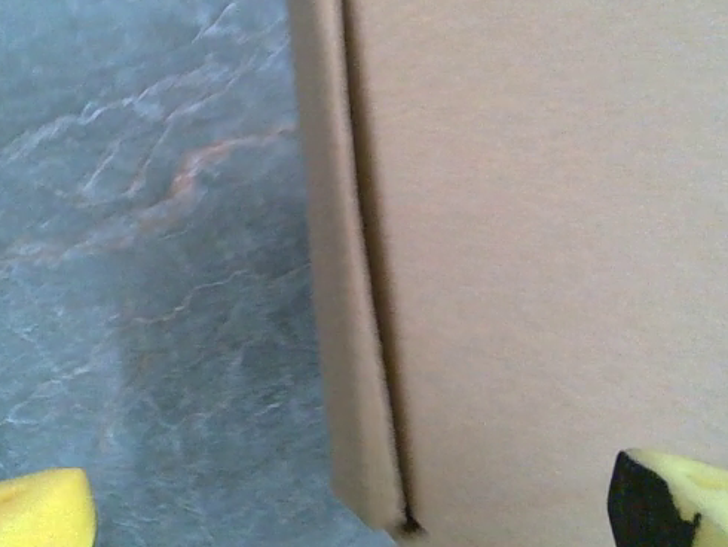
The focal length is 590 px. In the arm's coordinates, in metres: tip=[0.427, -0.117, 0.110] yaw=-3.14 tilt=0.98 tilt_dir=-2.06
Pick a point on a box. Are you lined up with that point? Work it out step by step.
Box: at (563, 104)
Spot straight below the gripper: (160, 486)
Gap right in the picture ≈ 0.048 m
Gap up in the picture ≈ 0.081 m
Picture right, in the arm's axes = (cos(yaw), sin(yaw)) = (cos(-3.14), sin(-3.14)) = (-1.000, -0.002)
Picture up, in the arm's axes = (-sin(yaw), cos(yaw)) = (0.002, -1.000)
Move = gap right × picture right + gap up × picture up = 0.048 × (-1.000, -0.002) + 0.081 × (0.002, -1.000) = (-0.048, -0.081) m
Target = tip + move = (0.427, -0.117) + (-0.048, -0.081) = (0.379, -0.198) m
Length of the move = √((-0.048)² + (-0.081)²) = 0.094 m
Lined up (within 0.02 m)? 0.094 ≥ 0.02, so no
